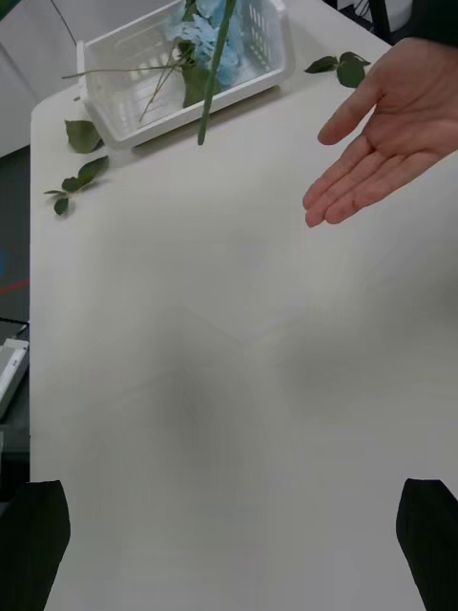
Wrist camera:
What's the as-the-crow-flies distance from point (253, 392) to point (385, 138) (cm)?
26.7 centimetres
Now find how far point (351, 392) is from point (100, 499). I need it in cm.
28.2 centimetres
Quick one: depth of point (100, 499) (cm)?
38.9 centimetres
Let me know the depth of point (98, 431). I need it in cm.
43.0 centimetres
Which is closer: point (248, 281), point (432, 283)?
point (432, 283)
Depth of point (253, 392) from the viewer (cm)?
40.3 centimetres
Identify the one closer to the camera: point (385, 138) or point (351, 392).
point (385, 138)
